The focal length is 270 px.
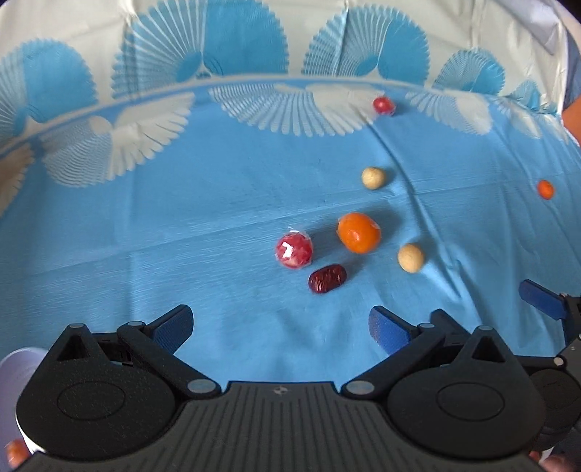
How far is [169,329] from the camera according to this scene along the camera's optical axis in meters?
0.107

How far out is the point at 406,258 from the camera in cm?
22.6

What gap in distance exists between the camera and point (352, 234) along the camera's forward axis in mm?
226

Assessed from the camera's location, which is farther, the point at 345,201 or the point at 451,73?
the point at 451,73

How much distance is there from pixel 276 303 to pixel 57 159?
377mm

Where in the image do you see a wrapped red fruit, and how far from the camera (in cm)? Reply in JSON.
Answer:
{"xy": [294, 251], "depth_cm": 21.5}

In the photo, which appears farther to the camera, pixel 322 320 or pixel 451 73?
pixel 451 73

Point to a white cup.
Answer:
(18, 392)

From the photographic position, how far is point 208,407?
5.2cm

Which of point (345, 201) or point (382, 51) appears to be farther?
point (382, 51)

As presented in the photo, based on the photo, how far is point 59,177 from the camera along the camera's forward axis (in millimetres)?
270

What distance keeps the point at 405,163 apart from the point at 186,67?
32.6cm

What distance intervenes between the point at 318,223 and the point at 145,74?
32.2 cm

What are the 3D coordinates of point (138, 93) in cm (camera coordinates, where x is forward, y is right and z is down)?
(31.1, -21.2, -21.9)

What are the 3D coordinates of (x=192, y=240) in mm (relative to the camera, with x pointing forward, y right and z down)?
(237, -83, -2)

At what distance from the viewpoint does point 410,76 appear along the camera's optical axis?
40.5cm

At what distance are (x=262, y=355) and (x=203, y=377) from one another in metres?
0.135

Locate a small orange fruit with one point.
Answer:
[545,189]

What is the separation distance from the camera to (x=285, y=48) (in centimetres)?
33.0

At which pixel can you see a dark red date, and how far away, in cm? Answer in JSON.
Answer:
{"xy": [327, 279], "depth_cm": 21.2}

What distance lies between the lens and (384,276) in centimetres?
22.8
